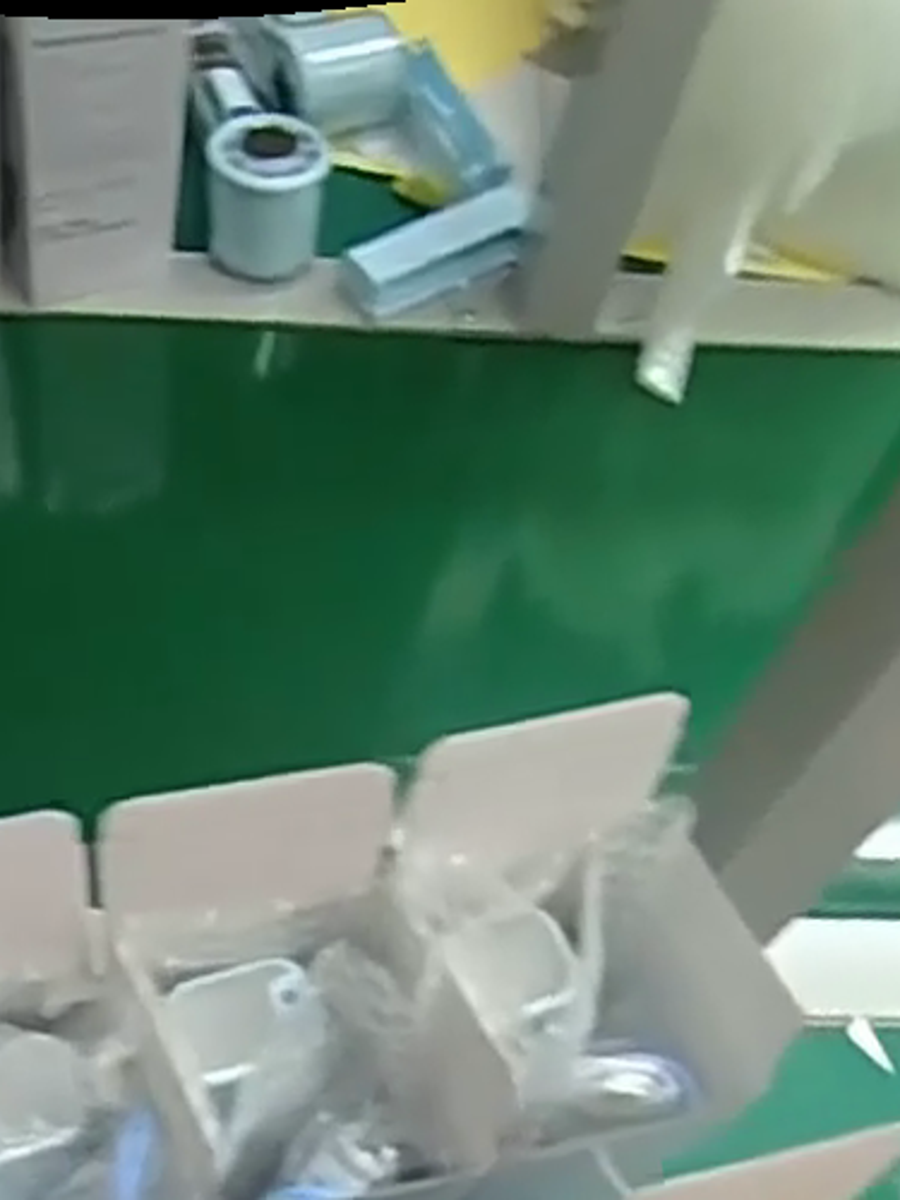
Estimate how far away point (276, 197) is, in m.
0.745
